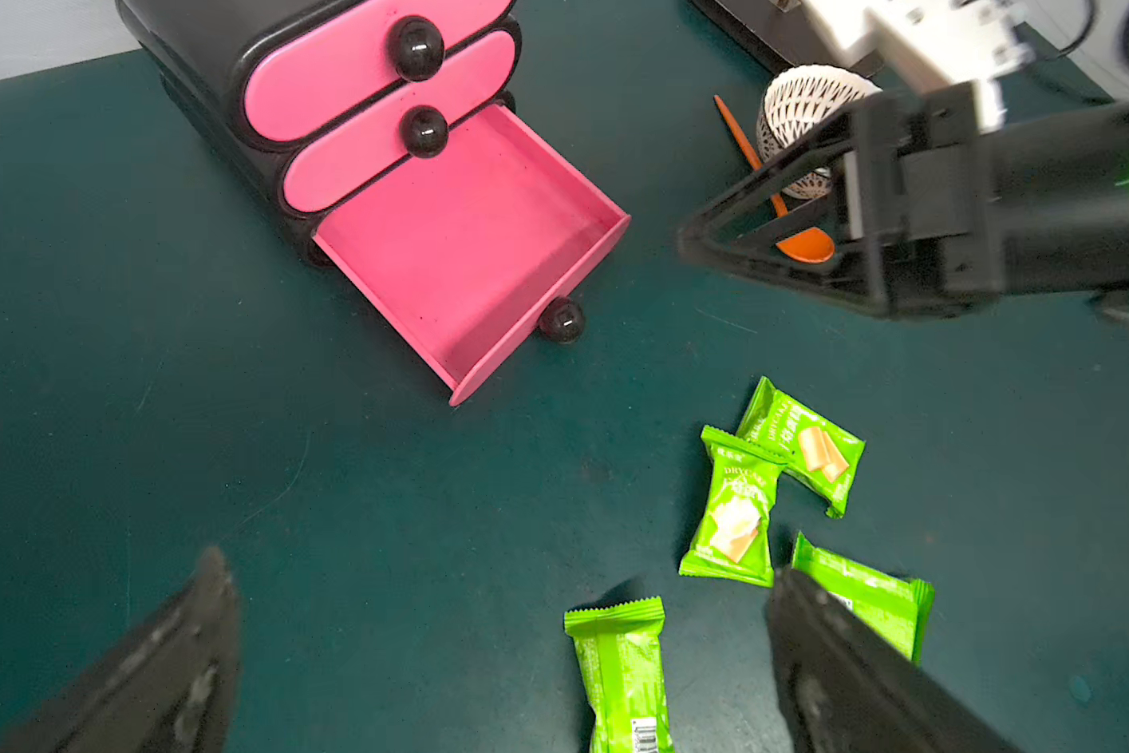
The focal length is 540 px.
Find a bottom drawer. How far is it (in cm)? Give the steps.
Position in the image: (479, 231)
Opposite edges: (386, 317), (553, 150)
Apparent size = √((553 − 386)² + (317 − 150)²) = 236 px
Physical size ≈ 16.2 cm
Distance from the camera = focal length × physical size / apparent size = 540 × 16.2 / 236 = 37.1 cm
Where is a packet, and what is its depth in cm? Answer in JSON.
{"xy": [612, 634], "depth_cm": 28.3}
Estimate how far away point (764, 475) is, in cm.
32.4
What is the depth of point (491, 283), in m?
0.38
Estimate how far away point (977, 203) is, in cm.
17.2
